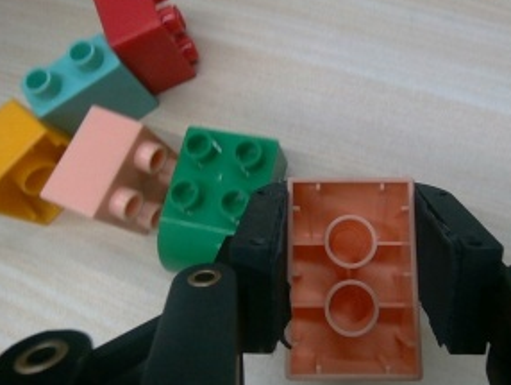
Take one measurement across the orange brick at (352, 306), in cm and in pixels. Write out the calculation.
True size ≈ 4.3 cm
Edge pixels: (352, 181), (352, 376)
Size in the image = 376 - 181 = 195 px
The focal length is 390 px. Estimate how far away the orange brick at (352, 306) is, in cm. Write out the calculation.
Depth = focal length · true size / size in the image = 390 · 4.3 / 195 = 8.6 cm
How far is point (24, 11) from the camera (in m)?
0.175
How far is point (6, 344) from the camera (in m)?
0.133
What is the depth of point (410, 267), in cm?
8.8
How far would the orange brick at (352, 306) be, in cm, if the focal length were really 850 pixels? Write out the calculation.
Depth = focal length · true size / size in the image = 850 · 4.3 / 195 = 18.7 cm
